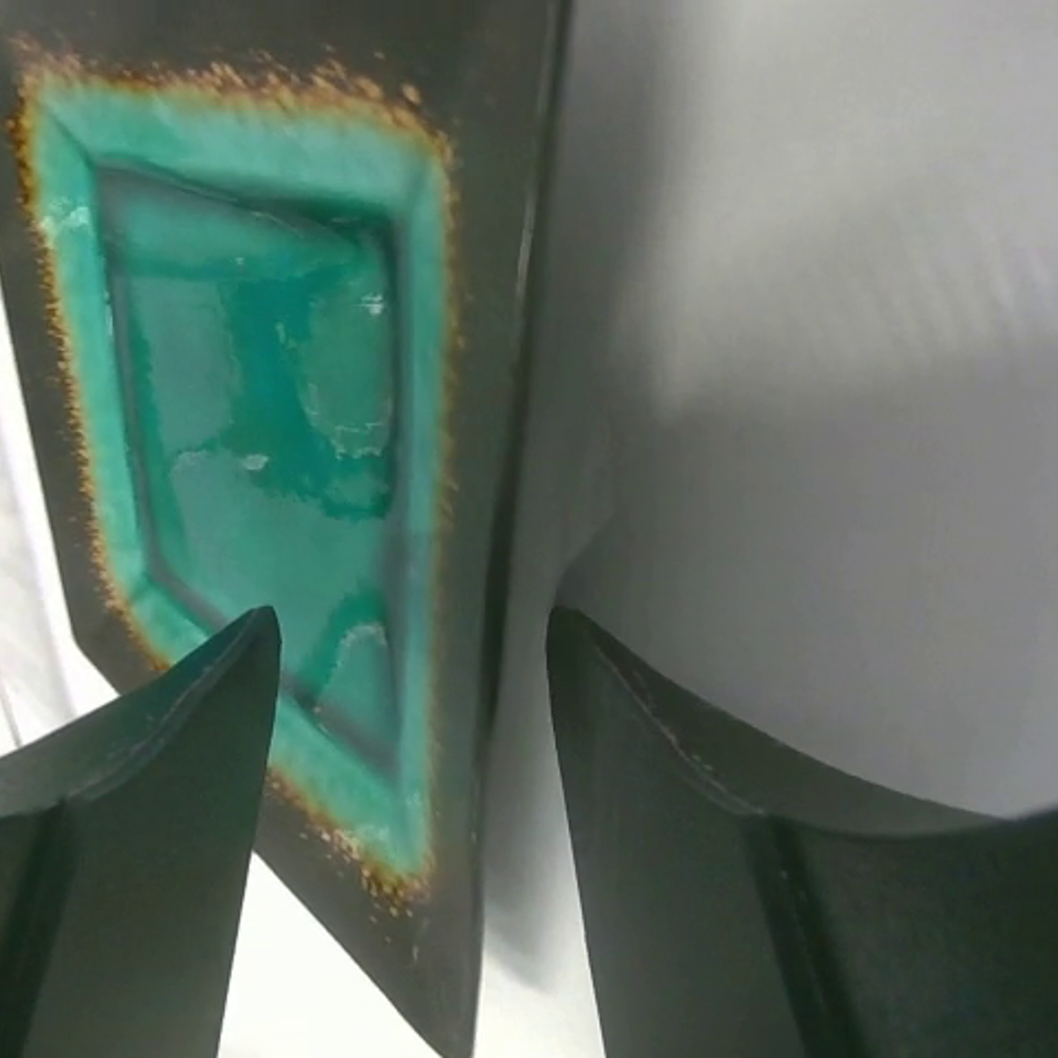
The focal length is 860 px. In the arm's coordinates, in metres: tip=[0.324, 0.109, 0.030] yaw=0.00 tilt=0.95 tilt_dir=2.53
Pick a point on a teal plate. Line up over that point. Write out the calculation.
Teal plate: pixel (250, 232)
Where the gripper would land: (455, 622)
Offset right in the picture: about -0.059 m
Offset up in the picture: about 0.065 m
Picture right, in the arm's axes = (cos(yaw), sin(yaw)) = (cos(0.00), sin(0.00)) = (1.000, 0.000)
Picture up, in the arm's axes = (-sin(yaw), cos(yaw)) = (0.000, 1.000)
Move = offset right * picture right + offset up * picture up = -0.059 * (1.000, 0.000) + 0.065 * (0.000, 1.000) = (-0.059, 0.065) m
Goal = tip + move = (0.324, 0.109) + (-0.059, 0.065) = (0.265, 0.174) m
Length of the move = sqrt((-0.059)^2 + 0.065^2) = 0.088 m
Lined up to begin with (within 0.02 m)? 0.088 >= 0.02, so no
